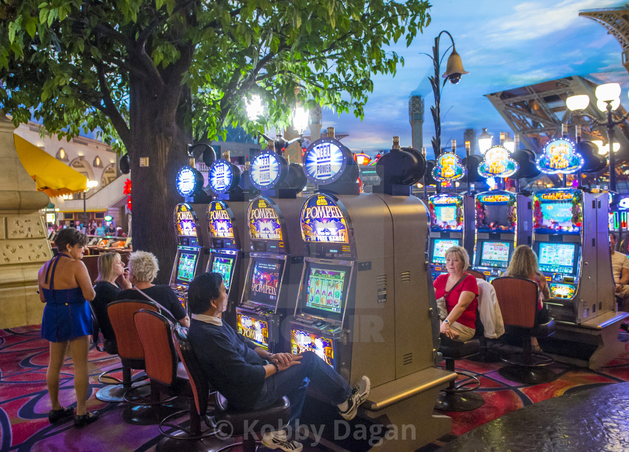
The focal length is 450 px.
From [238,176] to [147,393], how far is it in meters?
2.72

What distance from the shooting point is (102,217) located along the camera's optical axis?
112 feet

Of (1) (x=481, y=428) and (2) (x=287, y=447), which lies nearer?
(1) (x=481, y=428)

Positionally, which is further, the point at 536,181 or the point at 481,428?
the point at 536,181

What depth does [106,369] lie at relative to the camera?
5.73 metres

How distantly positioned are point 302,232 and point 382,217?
759 millimetres

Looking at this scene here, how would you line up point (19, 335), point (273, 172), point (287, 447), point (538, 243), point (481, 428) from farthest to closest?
1. point (19, 335)
2. point (538, 243)
3. point (273, 172)
4. point (287, 447)
5. point (481, 428)

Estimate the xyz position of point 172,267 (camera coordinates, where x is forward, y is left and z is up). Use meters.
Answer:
(6.46, 2.04, -0.60)

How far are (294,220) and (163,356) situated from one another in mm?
1803

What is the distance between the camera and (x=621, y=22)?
43.1 feet

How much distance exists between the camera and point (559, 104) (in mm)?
26312

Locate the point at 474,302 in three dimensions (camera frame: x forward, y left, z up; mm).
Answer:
(4383, -1559, -751)

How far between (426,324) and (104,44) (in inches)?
213

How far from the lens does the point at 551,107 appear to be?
87.5ft

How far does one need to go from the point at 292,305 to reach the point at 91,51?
3640 millimetres

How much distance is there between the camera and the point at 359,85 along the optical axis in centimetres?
747

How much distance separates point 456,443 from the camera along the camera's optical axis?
1.19m

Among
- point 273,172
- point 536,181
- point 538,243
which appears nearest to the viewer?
point 273,172

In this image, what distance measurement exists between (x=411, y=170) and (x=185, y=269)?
341 centimetres

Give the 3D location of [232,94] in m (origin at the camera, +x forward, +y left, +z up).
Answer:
(6.86, 1.25, 2.02)

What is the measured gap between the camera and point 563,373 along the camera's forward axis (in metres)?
5.34

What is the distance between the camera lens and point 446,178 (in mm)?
8047

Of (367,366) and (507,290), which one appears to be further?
(507,290)
